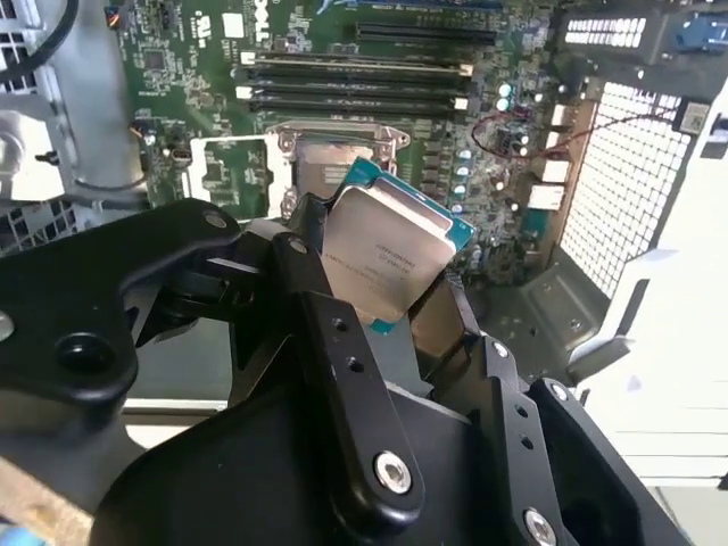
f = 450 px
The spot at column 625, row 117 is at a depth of two hundred fifty-two millimetres.
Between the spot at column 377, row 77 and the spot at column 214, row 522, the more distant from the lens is the spot at column 377, row 77.
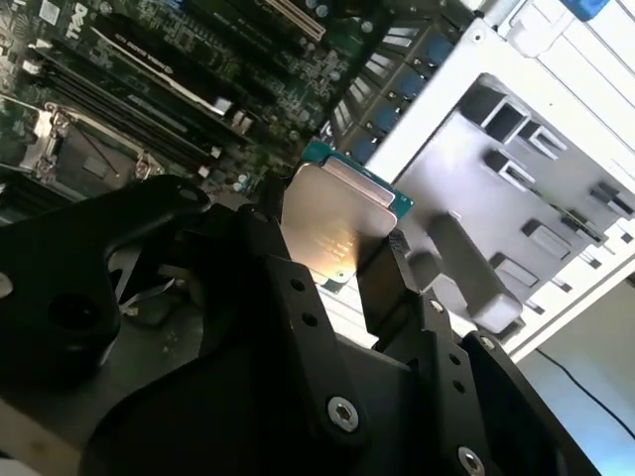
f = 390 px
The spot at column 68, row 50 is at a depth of two hundred ninety-seven millimetres.
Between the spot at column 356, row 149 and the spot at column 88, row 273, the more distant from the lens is the spot at column 356, row 149.
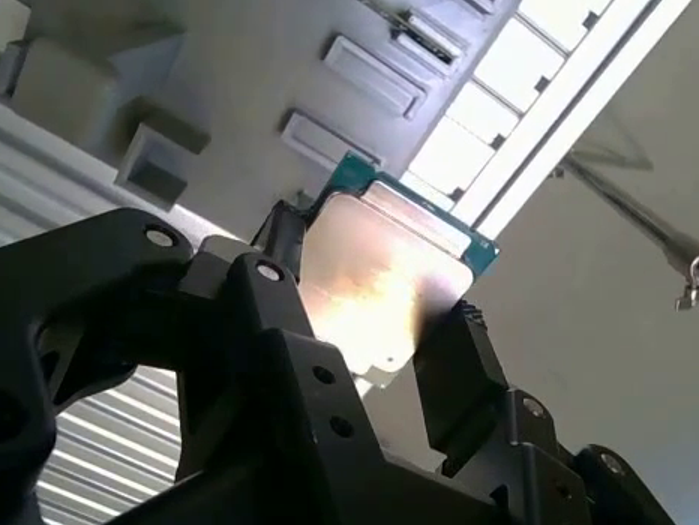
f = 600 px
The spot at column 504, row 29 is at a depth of three hundred thirty-three millimetres.
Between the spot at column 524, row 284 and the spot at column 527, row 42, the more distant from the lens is the spot at column 524, row 284.
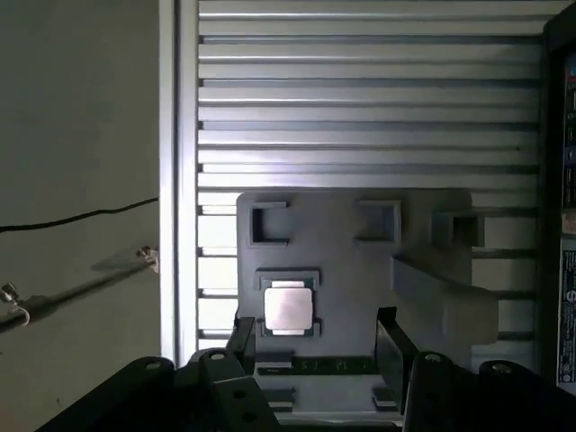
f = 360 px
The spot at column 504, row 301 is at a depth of three hundred thirty-three millimetres.
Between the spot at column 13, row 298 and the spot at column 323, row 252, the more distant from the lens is the spot at column 13, row 298.
